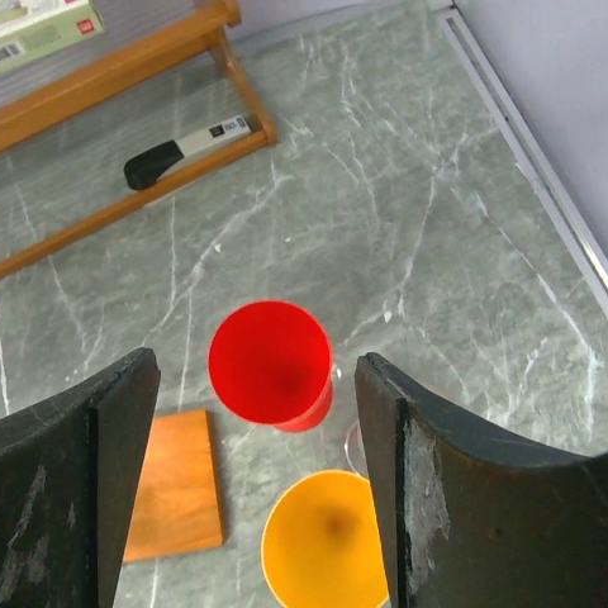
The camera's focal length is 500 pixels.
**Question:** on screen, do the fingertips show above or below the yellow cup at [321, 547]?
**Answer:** Above

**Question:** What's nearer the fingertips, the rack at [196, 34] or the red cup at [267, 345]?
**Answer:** The red cup

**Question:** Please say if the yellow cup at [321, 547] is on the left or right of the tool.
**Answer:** Right

